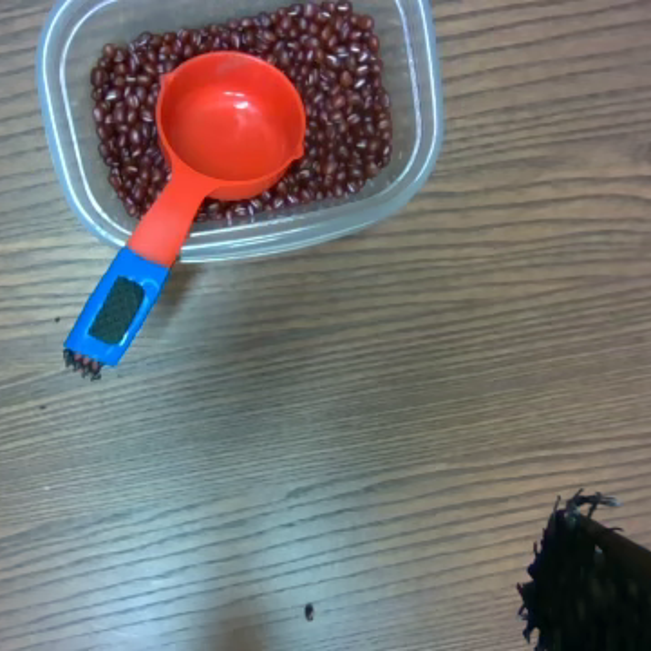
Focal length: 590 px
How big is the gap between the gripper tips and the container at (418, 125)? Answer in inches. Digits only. 8.0
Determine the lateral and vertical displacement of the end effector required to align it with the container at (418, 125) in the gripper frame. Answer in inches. 2.6 right, 1.7 up
